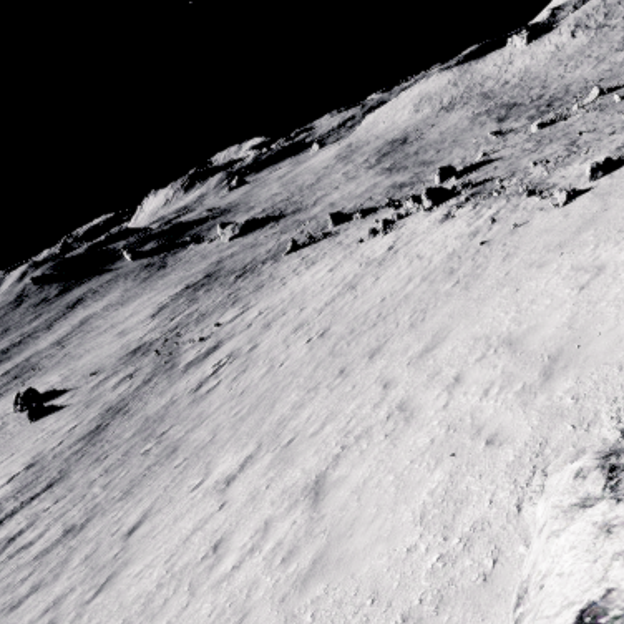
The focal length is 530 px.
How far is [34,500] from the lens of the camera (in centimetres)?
1791

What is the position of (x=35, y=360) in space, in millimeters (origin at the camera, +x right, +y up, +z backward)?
(-27844, -5274, -54390)

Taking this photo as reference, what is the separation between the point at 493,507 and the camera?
5.67 m

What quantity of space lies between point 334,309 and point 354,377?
26.2 ft

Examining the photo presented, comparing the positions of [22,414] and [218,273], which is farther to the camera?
[218,273]

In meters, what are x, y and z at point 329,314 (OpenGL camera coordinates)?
(0.69, -0.21, -20.02)

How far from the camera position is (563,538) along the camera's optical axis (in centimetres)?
378

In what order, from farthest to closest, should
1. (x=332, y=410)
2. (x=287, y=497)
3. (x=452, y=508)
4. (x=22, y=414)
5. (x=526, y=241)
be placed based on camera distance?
(x=22, y=414) → (x=526, y=241) → (x=332, y=410) → (x=287, y=497) → (x=452, y=508)

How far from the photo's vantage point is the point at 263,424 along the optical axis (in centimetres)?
1341

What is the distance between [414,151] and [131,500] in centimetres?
7058

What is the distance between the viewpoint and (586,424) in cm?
585

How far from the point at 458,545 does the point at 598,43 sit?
313 ft

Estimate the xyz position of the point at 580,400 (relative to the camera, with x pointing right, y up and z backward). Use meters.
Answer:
(3.30, -1.11, -6.33)

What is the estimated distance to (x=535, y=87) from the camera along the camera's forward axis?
3049 inches

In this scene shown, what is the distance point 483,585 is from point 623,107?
4416 centimetres

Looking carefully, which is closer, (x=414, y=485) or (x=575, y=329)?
(x=414, y=485)

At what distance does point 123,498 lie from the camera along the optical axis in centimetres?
1411

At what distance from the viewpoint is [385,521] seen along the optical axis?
6784mm

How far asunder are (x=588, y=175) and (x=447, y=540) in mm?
13192

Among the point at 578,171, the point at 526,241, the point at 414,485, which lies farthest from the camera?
the point at 578,171

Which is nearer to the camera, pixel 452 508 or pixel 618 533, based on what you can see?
pixel 618 533

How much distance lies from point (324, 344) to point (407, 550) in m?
10.9

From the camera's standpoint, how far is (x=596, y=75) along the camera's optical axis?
64.0m
